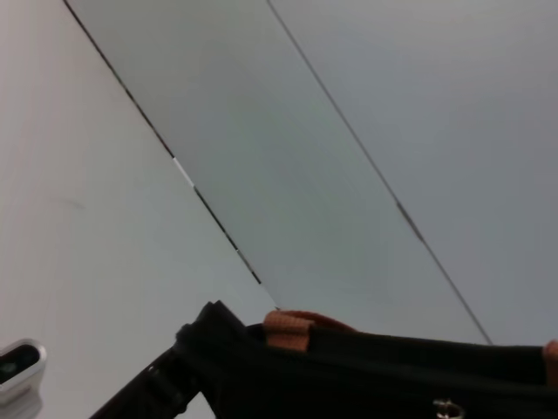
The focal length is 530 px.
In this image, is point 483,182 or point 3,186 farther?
point 3,186

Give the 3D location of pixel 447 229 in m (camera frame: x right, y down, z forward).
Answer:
(0.155, 0.018, 0.506)

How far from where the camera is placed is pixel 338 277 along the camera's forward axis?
0.693 metres

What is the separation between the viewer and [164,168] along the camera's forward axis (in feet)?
2.778

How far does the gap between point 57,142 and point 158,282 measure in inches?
10.06

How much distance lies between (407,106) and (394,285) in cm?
23.4

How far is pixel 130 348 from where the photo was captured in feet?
2.592

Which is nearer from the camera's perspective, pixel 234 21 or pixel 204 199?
pixel 234 21

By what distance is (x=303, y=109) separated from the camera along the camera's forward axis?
1.845 ft

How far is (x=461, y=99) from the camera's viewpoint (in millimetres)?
420

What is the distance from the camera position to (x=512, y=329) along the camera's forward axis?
0.516 m

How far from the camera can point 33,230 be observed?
758 mm

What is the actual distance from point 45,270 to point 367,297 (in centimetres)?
45.4

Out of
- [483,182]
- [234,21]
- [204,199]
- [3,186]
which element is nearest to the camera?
[483,182]

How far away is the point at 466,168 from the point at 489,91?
0.244 ft

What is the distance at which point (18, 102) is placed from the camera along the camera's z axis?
0.775 metres

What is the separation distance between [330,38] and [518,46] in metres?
0.172

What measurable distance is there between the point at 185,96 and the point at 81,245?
0.270 m

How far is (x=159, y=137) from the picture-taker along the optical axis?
0.850m

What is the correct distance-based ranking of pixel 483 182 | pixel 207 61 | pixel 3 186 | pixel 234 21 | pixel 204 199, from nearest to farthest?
pixel 483 182, pixel 234 21, pixel 207 61, pixel 3 186, pixel 204 199

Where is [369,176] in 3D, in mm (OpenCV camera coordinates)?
(87, -35, 545)

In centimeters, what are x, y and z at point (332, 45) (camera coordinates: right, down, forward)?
(4.4, -15.1, 48.6)

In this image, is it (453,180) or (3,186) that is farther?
(3,186)
